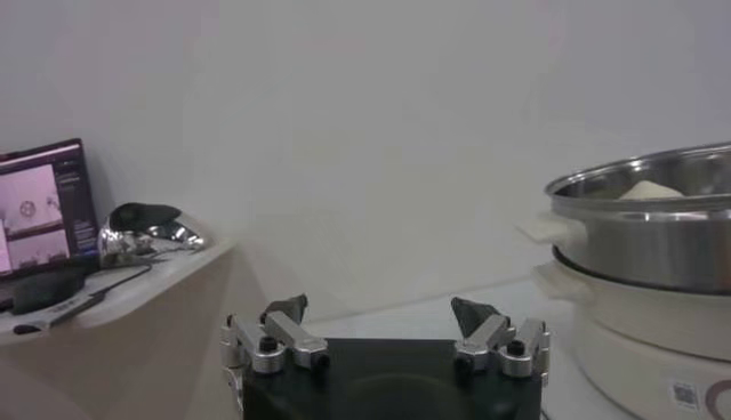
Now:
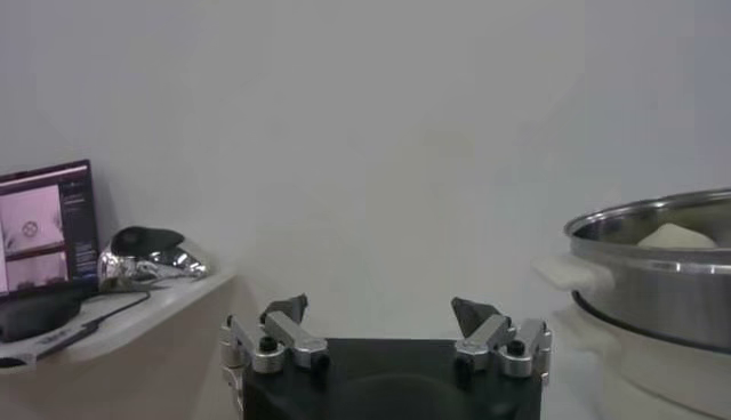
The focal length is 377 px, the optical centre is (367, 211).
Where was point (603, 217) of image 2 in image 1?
[583, 177]
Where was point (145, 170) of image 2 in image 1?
[138, 147]
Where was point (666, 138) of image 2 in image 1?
[649, 100]
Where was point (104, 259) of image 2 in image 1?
[103, 236]
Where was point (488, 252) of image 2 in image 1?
[477, 217]
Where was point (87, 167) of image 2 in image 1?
[79, 145]
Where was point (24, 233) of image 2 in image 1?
[22, 213]
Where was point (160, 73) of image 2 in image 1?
[146, 48]
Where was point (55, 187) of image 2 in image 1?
[49, 167]
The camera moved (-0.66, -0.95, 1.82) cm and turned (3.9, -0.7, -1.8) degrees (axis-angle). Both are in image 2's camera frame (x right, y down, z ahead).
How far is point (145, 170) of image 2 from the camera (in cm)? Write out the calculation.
Match in image 1: (138, 147)
Lens distortion: small
Without the rotation = (138, 147) rotated by (-3.9, 0.7, 1.8) degrees = (148, 167)
Shift in x = 148 - 145 = 3 px, too small to triangulate
Depth by eye ≈ 72.5 cm
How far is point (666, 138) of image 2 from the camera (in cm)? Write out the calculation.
Match in image 1: (649, 100)
Lens distortion: small
Without the rotation = (649, 100) rotated by (-3.9, 0.7, 1.8) degrees = (654, 135)
Shift in x = 654 - 666 = -12 px
Pixels from centre = 654 - 367 = 287 px
Depth = (focal length · move right - pixels from centre · move ahead) / shift = (377 · (-0.66) - 287 · 1.82) / (-12) = (-248.82 - 522.34) / (-12) = -771.16 / (-12) = 64.3 cm
